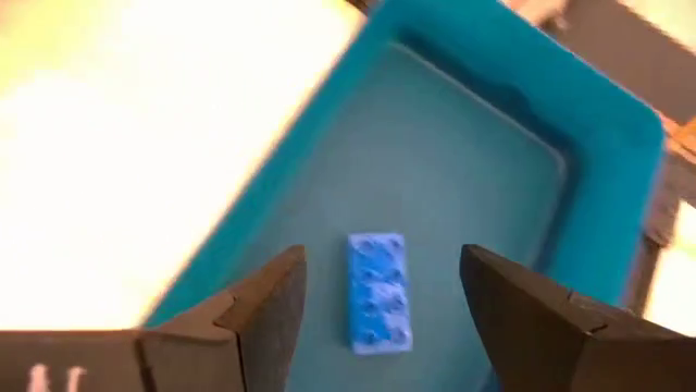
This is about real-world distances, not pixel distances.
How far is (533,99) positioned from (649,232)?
134 millimetres

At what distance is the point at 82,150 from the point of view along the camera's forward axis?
19.0 centimetres

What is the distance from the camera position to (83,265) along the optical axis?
0.583ft

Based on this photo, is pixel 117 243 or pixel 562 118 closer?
pixel 117 243

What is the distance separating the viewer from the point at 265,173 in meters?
0.196

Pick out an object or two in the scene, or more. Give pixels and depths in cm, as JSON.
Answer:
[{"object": "blue block", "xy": [378, 293], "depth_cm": 18.6}]

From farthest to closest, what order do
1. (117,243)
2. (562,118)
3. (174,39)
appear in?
(562,118)
(174,39)
(117,243)

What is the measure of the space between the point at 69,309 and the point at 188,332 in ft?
0.543

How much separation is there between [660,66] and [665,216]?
134mm

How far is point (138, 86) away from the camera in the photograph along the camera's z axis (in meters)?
0.203

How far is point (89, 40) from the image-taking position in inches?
8.01

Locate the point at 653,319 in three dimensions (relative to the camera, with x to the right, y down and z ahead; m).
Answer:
(0.209, 0.083, 0.240)

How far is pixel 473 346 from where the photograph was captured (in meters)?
0.205

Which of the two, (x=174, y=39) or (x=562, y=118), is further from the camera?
(x=562, y=118)

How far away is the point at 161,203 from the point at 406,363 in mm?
161

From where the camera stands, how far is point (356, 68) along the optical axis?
22.8cm

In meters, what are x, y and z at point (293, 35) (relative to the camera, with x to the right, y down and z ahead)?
(-0.036, -0.107, 0.231)

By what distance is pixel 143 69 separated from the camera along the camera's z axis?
0.206 metres
